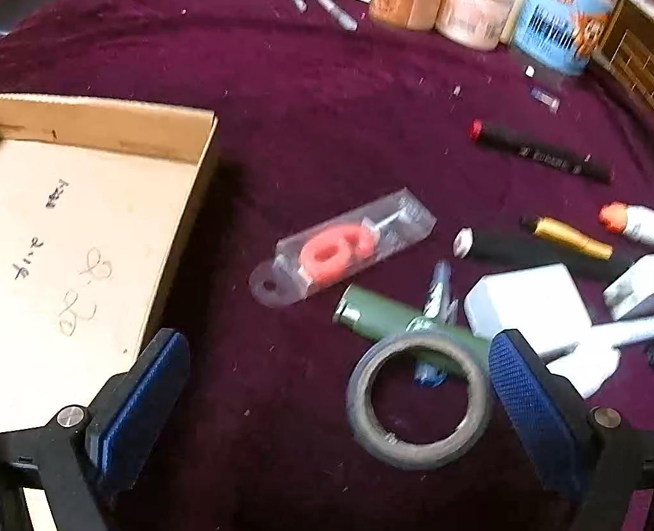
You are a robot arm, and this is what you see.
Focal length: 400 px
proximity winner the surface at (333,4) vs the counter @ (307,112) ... The counter @ (307,112).
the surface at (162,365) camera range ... 0.10 metres.
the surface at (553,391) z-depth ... 0.08 metres.
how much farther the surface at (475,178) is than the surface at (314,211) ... 0.04 metres.
